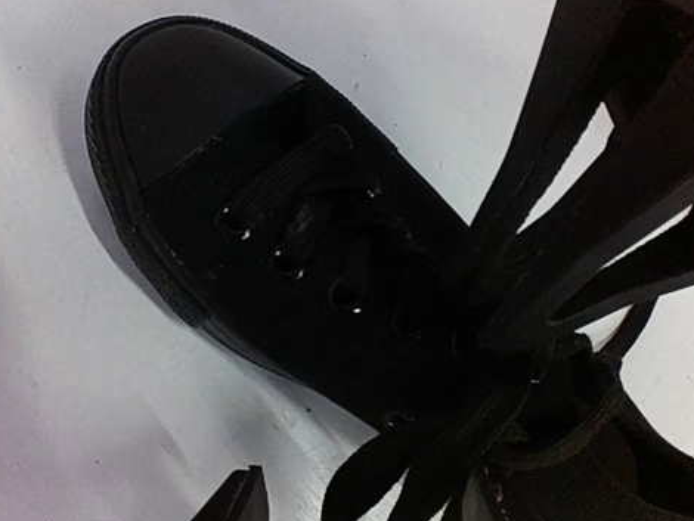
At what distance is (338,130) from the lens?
0.478 ft

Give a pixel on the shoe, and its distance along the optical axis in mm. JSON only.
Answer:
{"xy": [195, 96], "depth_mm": 126}

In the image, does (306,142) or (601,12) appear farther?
(306,142)

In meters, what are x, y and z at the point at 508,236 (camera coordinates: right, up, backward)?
(0.037, 0.005, -0.111)

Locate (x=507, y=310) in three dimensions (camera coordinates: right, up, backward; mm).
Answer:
(33, -11, -100)

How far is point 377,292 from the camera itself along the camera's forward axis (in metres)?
0.123

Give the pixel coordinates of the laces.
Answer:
(415, 447)

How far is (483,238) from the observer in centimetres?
10.9

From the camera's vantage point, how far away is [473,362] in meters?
0.119

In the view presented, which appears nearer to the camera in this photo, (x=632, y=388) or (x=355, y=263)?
(x=355, y=263)

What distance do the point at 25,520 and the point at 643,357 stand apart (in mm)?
265

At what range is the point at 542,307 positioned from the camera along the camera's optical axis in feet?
0.315

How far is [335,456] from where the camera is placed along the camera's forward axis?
0.150m

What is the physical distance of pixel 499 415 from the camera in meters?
0.105

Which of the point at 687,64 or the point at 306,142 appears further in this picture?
the point at 306,142

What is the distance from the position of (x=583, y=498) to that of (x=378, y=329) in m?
0.074

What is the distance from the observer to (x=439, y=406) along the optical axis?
11.7 centimetres

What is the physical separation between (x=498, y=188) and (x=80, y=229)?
4.90 inches

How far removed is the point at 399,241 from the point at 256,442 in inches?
2.89
